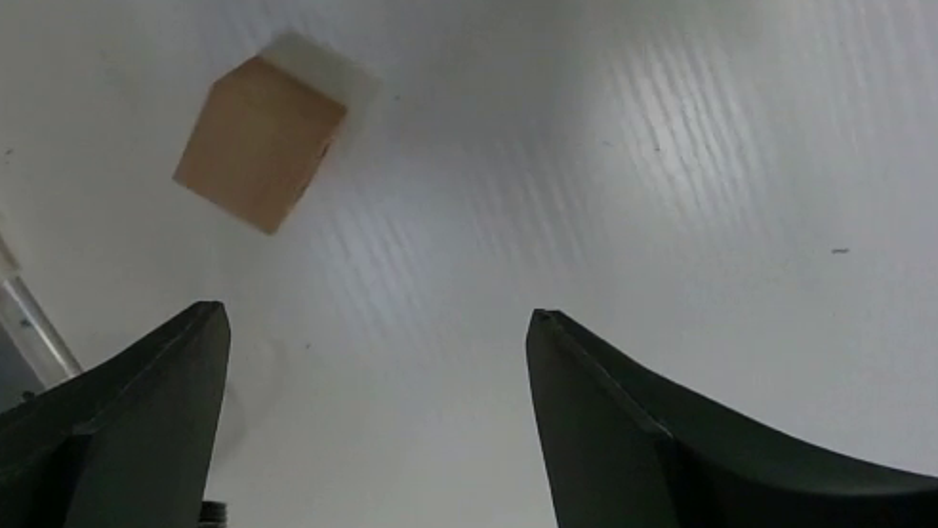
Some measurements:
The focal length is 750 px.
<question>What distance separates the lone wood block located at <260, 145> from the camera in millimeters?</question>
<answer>It's roughly 178 millimetres from the lens.</answer>
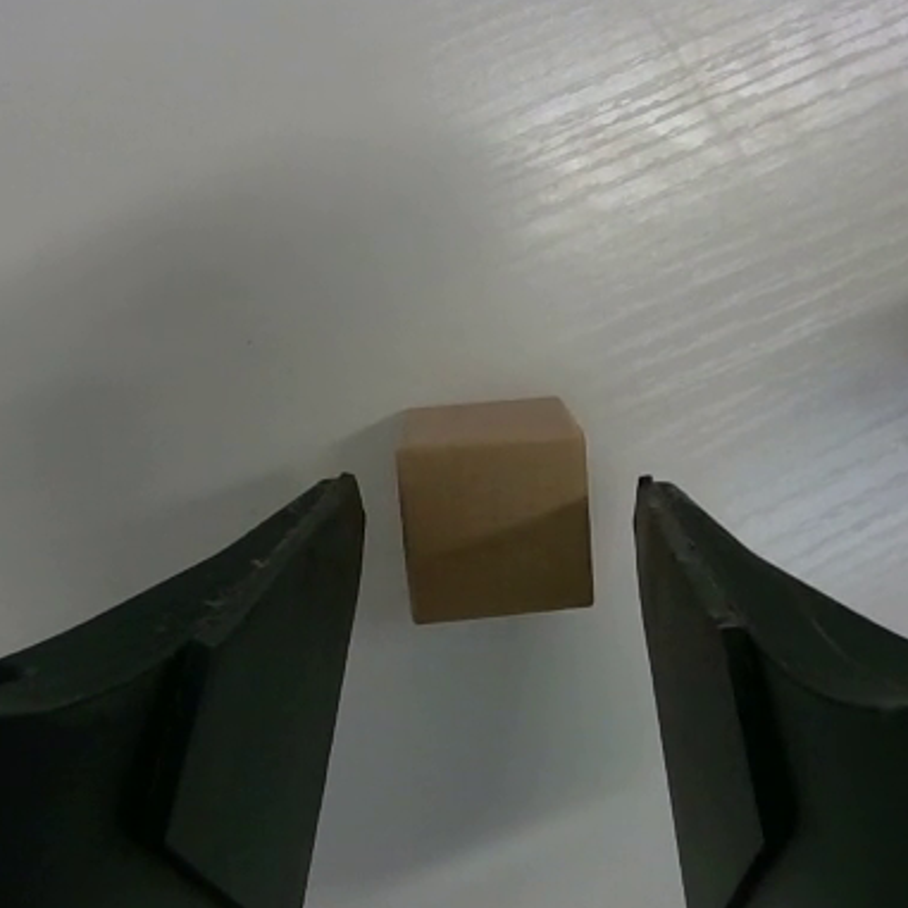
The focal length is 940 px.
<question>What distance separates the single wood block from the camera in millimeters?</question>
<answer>It's roughly 143 millimetres from the lens.</answer>
